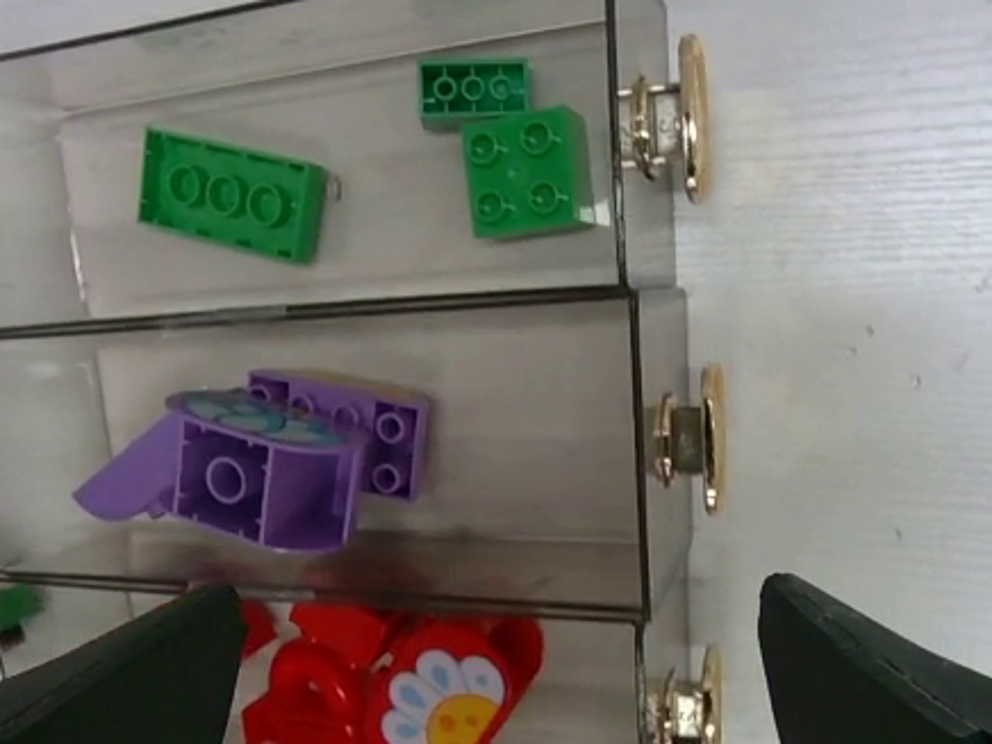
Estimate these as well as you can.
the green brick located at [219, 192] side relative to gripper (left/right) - Left.
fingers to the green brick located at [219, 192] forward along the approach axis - 19 centimetres.
